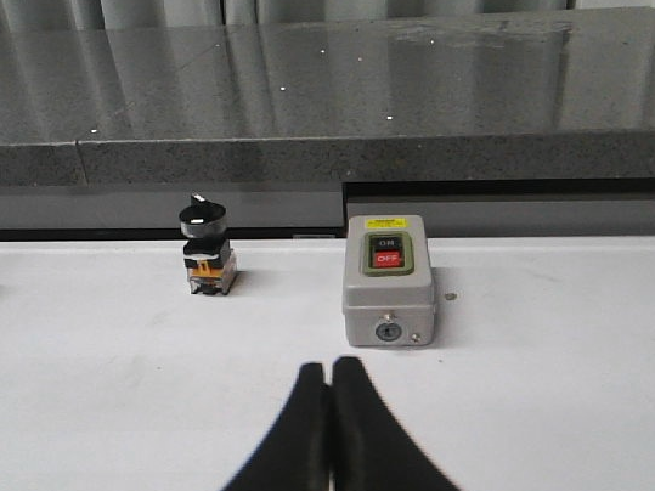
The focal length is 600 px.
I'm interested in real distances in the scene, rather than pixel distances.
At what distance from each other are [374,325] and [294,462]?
0.308m

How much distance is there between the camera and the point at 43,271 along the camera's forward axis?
509 millimetres

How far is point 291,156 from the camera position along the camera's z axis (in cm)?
49.0

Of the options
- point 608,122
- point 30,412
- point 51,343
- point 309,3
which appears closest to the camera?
point 30,412

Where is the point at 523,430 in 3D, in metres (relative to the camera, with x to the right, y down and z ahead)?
(0.106, 0.100, 0.327)

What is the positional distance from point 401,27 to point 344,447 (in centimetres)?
92.5

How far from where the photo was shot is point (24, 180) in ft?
1.712

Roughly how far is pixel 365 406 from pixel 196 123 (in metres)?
0.480

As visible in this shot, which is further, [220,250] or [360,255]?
[220,250]

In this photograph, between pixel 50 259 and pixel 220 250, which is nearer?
pixel 220 250

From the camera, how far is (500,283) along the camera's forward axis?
0.455m

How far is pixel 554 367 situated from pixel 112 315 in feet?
1.014

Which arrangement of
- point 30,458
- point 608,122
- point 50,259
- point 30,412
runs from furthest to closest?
point 50,259, point 608,122, point 30,412, point 30,458

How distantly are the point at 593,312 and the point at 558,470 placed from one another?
14.7 centimetres

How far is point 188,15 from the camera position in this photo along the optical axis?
106.3 centimetres

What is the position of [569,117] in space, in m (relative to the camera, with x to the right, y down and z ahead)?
(0.197, -0.104, 0.490)

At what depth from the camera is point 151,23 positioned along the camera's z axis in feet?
3.649

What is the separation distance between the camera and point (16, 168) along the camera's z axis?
0.517 m

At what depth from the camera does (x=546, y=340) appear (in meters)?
0.392

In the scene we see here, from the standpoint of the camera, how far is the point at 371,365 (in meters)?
0.381

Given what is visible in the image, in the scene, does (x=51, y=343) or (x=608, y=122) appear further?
(x=608, y=122)

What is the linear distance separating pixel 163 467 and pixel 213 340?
0.107m

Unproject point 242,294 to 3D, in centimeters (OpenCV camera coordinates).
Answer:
(-6.6, 3.8, 46.2)
